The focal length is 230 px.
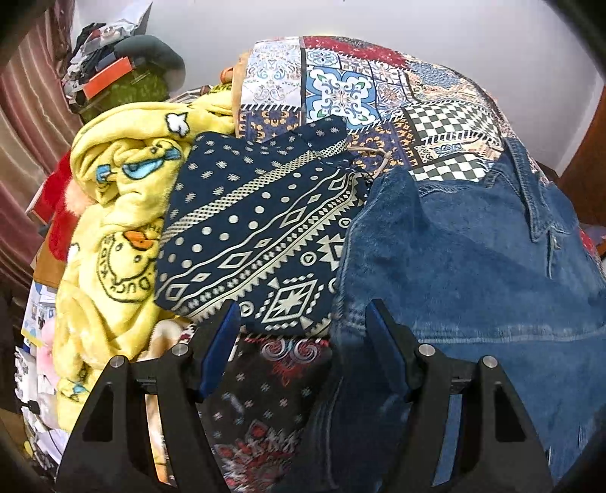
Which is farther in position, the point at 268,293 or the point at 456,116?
the point at 456,116

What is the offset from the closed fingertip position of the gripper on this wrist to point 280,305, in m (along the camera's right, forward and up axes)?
(-0.016, 0.029, -0.008)

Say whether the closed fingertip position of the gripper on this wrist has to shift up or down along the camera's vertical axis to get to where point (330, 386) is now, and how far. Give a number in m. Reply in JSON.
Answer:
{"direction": "down", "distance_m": 0.053}

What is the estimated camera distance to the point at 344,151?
289 mm

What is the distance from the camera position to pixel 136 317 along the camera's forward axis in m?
0.183

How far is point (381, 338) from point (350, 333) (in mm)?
37

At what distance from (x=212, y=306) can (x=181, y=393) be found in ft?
0.370

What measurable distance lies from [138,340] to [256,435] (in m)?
0.143

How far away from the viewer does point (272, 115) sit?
0.323 meters

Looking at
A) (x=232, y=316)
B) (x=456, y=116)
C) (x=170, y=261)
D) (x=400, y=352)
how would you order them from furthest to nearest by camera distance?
(x=456, y=116) > (x=170, y=261) > (x=232, y=316) > (x=400, y=352)

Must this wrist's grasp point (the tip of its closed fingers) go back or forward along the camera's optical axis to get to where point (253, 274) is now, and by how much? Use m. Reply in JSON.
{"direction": "forward", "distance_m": 0.042}

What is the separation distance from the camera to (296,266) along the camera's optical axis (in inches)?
6.70

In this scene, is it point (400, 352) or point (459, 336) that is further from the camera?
point (459, 336)

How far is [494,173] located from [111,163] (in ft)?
1.478

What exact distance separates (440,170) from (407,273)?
161mm

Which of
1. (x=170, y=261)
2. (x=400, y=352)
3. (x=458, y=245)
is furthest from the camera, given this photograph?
(x=170, y=261)

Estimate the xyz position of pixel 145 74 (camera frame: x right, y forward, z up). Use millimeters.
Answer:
(-896, 814, 963)

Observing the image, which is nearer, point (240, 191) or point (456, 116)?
point (240, 191)

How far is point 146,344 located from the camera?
178mm

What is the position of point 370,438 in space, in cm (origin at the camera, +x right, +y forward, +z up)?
(4.0, 9.8, -11.5)

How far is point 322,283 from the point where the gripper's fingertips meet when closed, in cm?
3.3

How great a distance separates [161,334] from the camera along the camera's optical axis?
0.184m

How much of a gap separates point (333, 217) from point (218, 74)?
1403 millimetres

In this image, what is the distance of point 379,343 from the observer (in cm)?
8.7

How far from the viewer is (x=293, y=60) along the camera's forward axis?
32.1 cm

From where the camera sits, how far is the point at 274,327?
153 mm

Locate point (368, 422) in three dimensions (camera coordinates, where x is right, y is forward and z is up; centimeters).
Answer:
(3.8, 10.3, -10.5)
